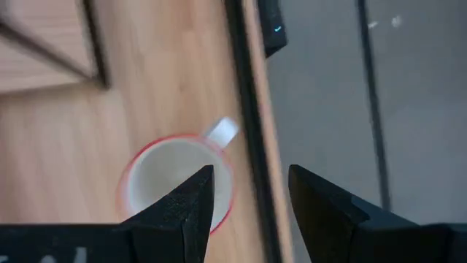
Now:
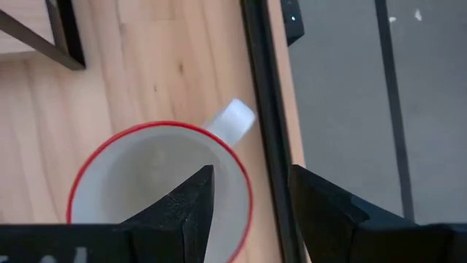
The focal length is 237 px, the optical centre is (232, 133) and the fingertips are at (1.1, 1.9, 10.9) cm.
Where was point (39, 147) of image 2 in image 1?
[75, 153]
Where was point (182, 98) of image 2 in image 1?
[183, 110]
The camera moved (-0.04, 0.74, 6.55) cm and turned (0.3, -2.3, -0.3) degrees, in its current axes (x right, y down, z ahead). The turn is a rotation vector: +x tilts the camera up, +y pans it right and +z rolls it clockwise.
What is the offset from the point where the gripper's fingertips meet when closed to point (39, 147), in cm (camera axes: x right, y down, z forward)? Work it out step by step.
In image 1: (75, 153)
Lens distortion: small
With the camera's turn undone = (75, 153) rotated by (-0.3, 2.3, 0.3) degrees = (88, 153)
Parallax in x = 88 - 39 = 49 px
Pixels from centre = 88 - 232 = -144 px
Depth = (focal length * move right - pixels from centre * move ahead) / parallax = (237 * (-0.04) - (-144) * 6.55) / 49 = (-9.48 - (-943.2)) / 49 = 933.72 / 49 = 19.1 cm
Right of the camera ~ -15.8 cm
Down from the camera ~ 1.2 cm
From the fingertips = (right, down, depth) - fingertips = (-15.8, 1.2, 19.1) - (1.1, 1.9, 10.9) = (-16.9, -0.7, 8.2) cm
Between the fingers? no
